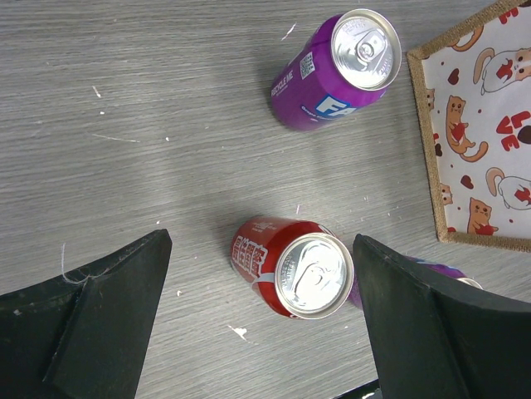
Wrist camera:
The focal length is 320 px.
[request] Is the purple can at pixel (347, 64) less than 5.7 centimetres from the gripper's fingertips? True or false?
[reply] False.
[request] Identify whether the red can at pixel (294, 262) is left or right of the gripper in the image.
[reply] Right.
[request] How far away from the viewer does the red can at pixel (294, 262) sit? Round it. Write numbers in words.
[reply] Nineteen centimetres.
